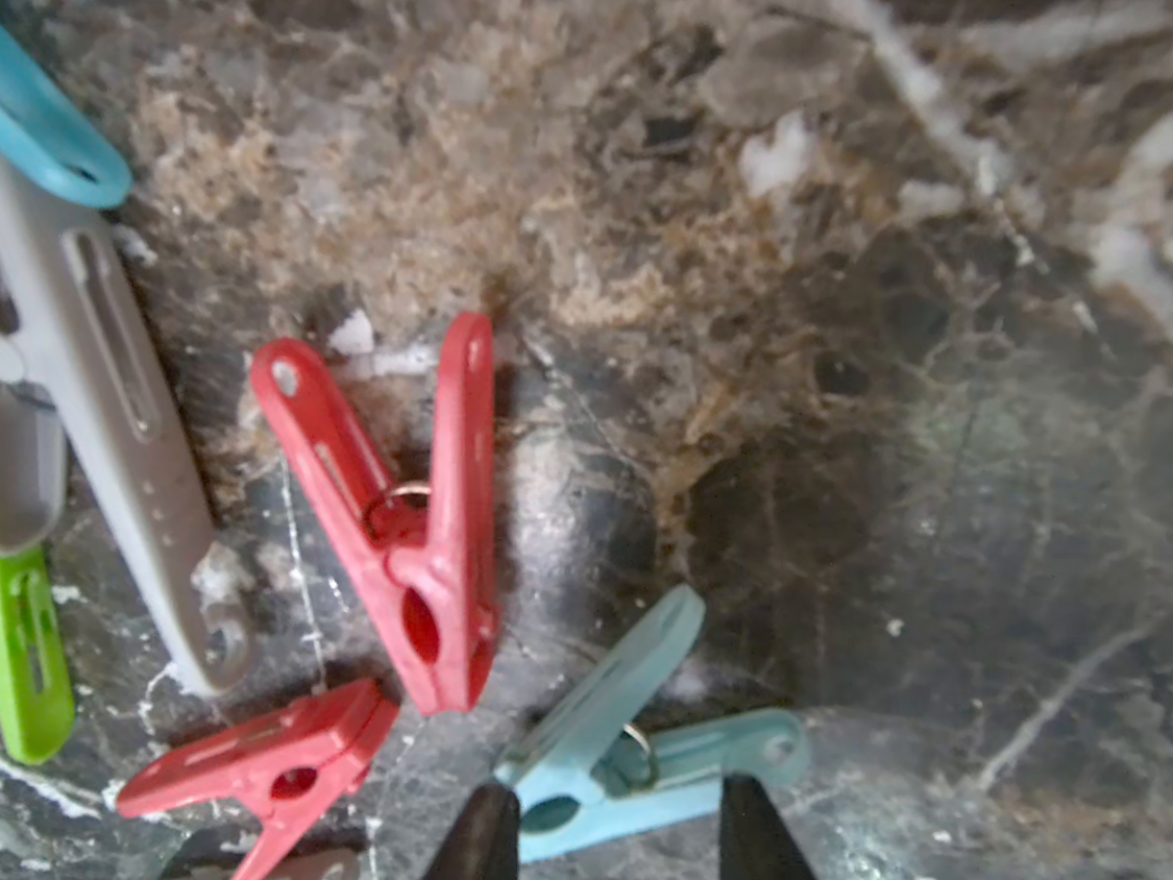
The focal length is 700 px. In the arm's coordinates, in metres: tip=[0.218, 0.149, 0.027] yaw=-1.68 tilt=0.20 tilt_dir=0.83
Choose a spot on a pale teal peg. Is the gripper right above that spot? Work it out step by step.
Pale teal peg: at (600, 718)
Where the gripper would land: (632, 748)
Gap right in the image ≈ -0.004 m
Gap up in the image ≈ 0.008 m
Image right, in the arm's axes = (cos(yaw), sin(yaw)) = (cos(-1.68), sin(-1.68)) = (-0.109, -0.994)
Image up, in the arm's axes = (-sin(yaw), cos(yaw)) = (0.994, -0.109)
Move = gap right × image right + gap up × image up = -0.004 × (-0.109, -0.994) + 0.008 × (0.994, -0.109) = (0.008, 0.003) m
Target = tip + move = (0.218, 0.149) + (0.008, 0.003) = (0.226, 0.152) m
Length of the move = √(0.008² + 0.003²) = 0.009 m
Lined up (within 0.02 m)? 0.009 < 0.02, so yes
